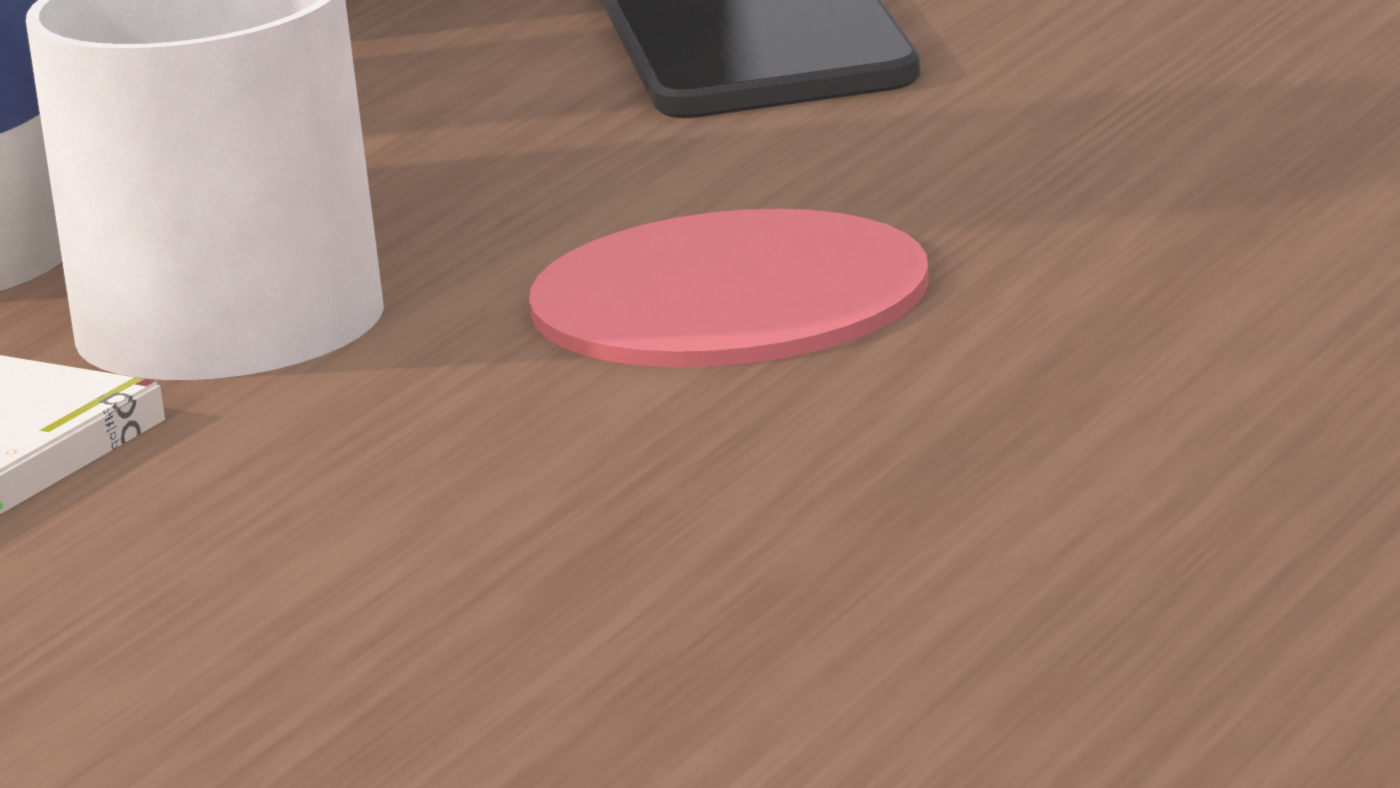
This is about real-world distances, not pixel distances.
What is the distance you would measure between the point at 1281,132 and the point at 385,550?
312mm

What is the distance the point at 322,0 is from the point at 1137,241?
0.678 ft

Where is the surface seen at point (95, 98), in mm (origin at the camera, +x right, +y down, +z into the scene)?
(-141, -69, 1092)

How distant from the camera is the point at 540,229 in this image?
3.904 feet

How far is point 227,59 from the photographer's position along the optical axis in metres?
1.085

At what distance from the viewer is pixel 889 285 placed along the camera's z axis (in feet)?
3.665

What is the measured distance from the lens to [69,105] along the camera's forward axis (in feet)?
3.605

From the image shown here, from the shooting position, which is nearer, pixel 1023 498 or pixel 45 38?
pixel 1023 498

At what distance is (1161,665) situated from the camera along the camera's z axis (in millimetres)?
917

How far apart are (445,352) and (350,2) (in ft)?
0.994

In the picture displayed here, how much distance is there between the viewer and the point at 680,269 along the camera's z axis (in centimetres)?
114.1

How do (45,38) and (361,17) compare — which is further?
(361,17)

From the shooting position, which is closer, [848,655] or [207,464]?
[848,655]

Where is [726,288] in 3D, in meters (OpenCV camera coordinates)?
(0.006, -0.025, 1.125)

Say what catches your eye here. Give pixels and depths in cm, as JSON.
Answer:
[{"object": "coaster", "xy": [729, 288], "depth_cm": 112.5}]

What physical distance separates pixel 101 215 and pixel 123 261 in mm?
12

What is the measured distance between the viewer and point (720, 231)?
1.164 metres

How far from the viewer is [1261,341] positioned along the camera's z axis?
107.2 centimetres
